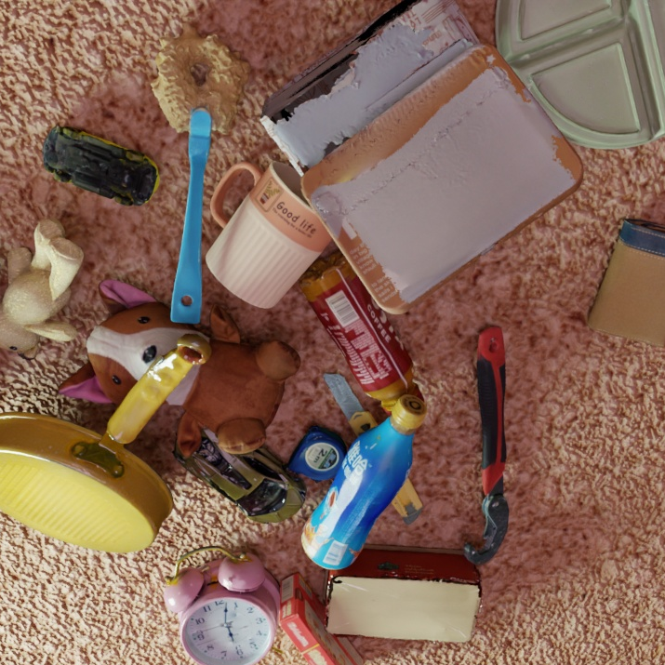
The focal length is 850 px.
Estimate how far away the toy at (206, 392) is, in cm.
79.3
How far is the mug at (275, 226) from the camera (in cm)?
76.7
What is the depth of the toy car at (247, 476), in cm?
88.1
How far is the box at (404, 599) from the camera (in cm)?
93.2
